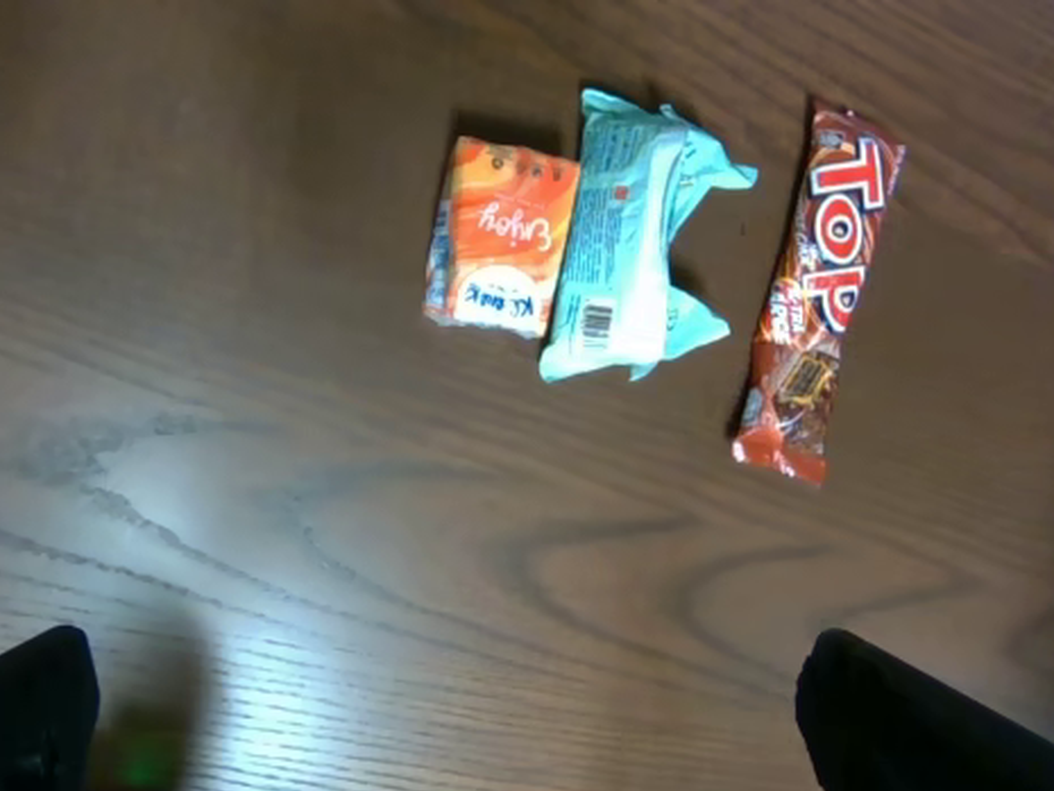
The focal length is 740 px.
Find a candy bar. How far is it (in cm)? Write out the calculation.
Location: (812, 288)
Endpoints: (775, 471), (860, 118)
Apparent span = √((860 - 775)² + (471 - 118)²) = 363 px
Actual span ≈ 17.6 cm
Distance = focal length · actual span / apparent span = 740 · 17.6 / 363 = 35.9 cm
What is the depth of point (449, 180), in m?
0.302
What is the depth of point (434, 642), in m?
0.358
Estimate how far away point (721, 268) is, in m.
0.359
